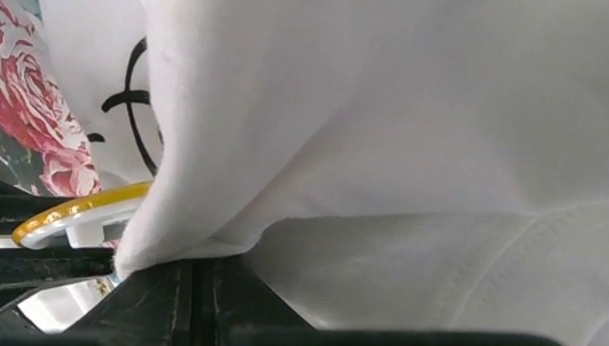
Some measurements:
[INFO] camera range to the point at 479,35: 11 centimetres
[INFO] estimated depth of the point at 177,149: 11 centimetres
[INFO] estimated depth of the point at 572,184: 12 centimetres
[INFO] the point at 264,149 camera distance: 12 centimetres
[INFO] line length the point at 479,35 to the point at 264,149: 4 centimetres
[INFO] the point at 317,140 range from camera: 12 centimetres
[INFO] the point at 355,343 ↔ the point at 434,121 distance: 9 centimetres
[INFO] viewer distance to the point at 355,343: 3 centimetres
